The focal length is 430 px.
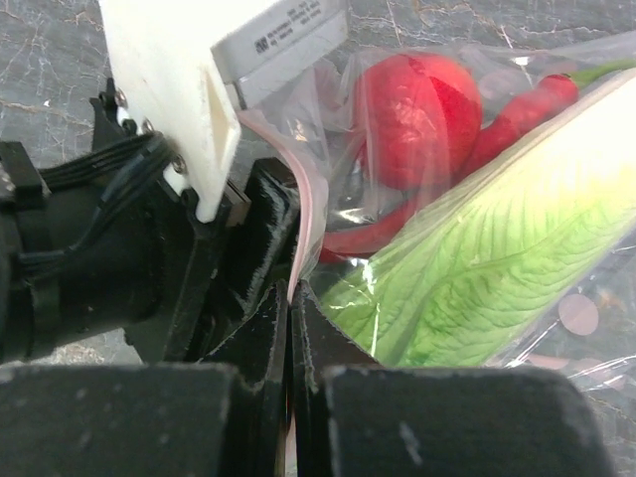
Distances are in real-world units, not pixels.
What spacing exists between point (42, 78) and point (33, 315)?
0.684 ft

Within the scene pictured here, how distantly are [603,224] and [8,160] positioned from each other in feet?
0.770

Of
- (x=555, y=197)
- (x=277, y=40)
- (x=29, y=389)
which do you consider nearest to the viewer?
(x=29, y=389)

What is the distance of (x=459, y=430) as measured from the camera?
3.1cm

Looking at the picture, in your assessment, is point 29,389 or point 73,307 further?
point 73,307

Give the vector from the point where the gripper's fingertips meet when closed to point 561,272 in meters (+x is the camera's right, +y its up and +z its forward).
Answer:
(0.120, 0.002, 0.051)

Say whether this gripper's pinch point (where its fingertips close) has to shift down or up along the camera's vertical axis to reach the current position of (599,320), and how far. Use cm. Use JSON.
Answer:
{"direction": "down", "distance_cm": 3.6}

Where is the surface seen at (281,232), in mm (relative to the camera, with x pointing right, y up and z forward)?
(-11, 2, 131)

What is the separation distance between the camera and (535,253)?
0.646ft

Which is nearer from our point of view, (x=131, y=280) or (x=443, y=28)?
(x=131, y=280)

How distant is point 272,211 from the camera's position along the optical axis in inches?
5.17

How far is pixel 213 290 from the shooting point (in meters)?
0.154

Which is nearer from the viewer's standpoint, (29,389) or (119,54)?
(29,389)

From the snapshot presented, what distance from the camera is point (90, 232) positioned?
0.392 ft

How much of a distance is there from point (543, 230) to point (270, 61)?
15.0 centimetres

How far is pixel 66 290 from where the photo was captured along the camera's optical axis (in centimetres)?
11.6

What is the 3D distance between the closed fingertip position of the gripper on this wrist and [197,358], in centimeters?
4.6

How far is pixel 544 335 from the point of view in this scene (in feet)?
0.922

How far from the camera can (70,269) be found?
0.116m

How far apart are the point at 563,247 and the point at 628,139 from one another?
2.35 inches

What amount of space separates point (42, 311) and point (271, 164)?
0.255 ft

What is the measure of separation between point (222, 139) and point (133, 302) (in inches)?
2.43

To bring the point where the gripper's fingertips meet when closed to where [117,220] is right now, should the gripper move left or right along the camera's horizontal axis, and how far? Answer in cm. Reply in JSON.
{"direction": "left", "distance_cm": 5.1}

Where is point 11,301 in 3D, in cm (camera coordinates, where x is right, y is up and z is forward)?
(-8.0, -1.6, 10.6)

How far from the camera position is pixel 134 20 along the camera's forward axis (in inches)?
4.39

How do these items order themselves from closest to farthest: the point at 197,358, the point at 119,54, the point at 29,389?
the point at 29,389 → the point at 119,54 → the point at 197,358

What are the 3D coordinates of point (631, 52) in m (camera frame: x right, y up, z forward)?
(0.224, 0.133, 0.318)
